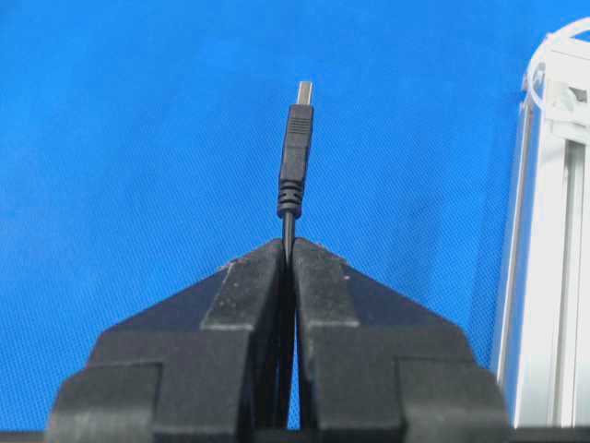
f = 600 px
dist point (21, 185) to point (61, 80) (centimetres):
5.6
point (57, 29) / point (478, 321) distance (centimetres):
22.9
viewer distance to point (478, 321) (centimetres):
22.3
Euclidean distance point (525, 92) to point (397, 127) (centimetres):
6.5
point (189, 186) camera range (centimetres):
24.6
